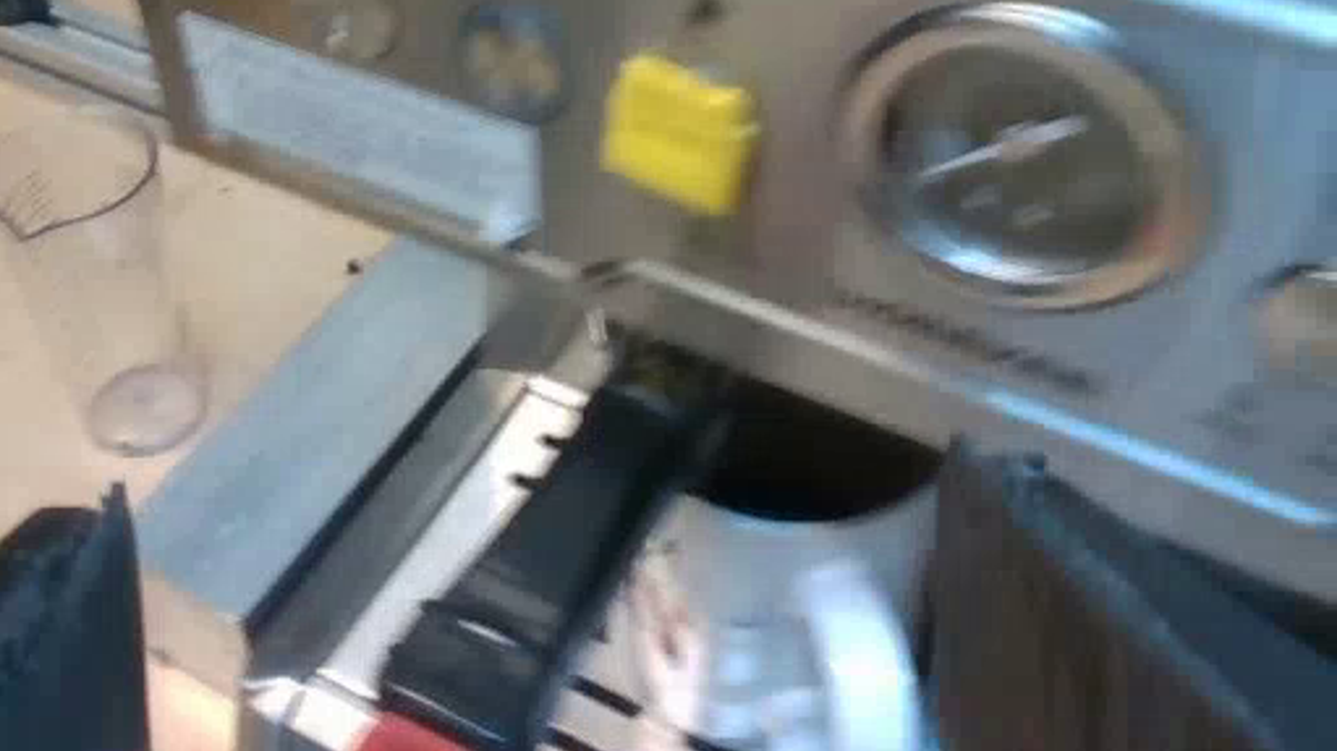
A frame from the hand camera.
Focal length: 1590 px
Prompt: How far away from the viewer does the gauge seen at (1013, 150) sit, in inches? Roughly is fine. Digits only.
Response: 8

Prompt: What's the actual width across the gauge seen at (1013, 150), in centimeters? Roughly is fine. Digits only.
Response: 5

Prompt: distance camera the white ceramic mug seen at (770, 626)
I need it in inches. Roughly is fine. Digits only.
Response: 14

